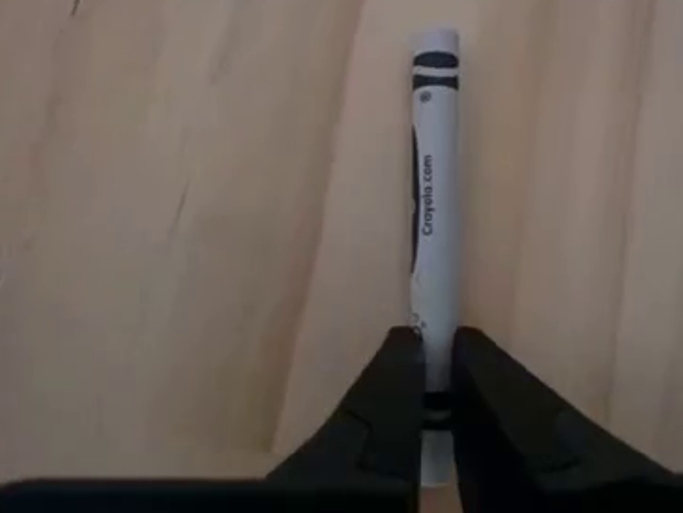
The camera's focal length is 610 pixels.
The depth of the surface at [472, 296] is 103mm.
The surface at [491, 414] appears at a camera distance of 73mm.
Measured point to point, the surface at [36, 377] and the surface at [472, 296] are 76mm apart.
The picture puts the surface at [631, 88] at a depth of 104mm.
The distance from the camera to the surface at [169, 455] is 104mm.
